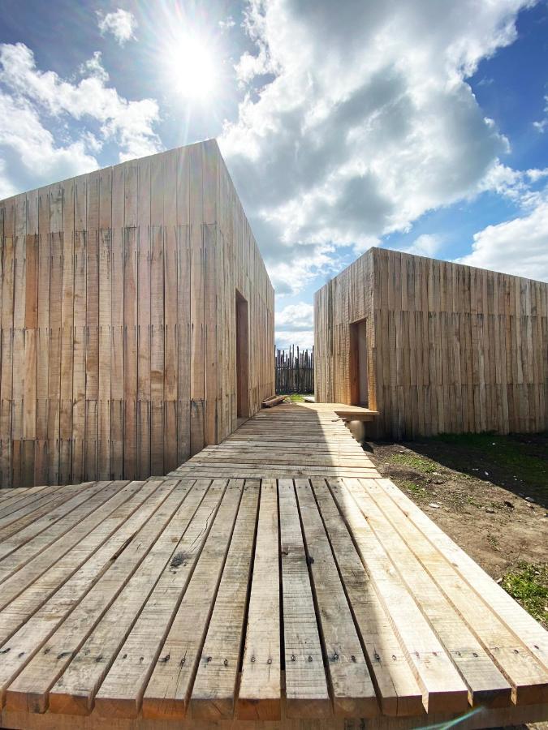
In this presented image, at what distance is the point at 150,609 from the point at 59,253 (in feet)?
14.2

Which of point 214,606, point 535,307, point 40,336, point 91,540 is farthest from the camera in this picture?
point 535,307

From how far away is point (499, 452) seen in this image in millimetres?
6352

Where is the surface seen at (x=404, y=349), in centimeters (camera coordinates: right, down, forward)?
(289, -33, 690)

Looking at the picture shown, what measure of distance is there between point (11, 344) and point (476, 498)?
6508 millimetres

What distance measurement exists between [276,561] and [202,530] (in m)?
0.53

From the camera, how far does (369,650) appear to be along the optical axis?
41.2 inches

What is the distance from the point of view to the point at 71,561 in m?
1.57

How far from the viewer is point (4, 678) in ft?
3.22

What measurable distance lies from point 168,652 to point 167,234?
396cm

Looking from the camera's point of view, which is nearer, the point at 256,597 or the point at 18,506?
the point at 256,597

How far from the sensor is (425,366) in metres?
6.98

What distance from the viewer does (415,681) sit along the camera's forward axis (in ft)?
3.14

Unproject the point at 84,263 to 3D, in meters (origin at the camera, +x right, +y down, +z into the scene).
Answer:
(-2.42, -1.30, 3.99)

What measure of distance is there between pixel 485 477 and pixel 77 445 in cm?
608

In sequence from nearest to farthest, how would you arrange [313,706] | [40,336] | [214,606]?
[313,706], [214,606], [40,336]

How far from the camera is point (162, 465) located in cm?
384

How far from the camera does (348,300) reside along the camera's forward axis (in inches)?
325

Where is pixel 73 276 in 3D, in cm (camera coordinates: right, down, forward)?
(-257, -114, 401)

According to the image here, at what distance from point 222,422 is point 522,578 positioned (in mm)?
3254

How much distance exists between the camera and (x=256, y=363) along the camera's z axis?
275 inches

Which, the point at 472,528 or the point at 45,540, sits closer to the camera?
the point at 45,540
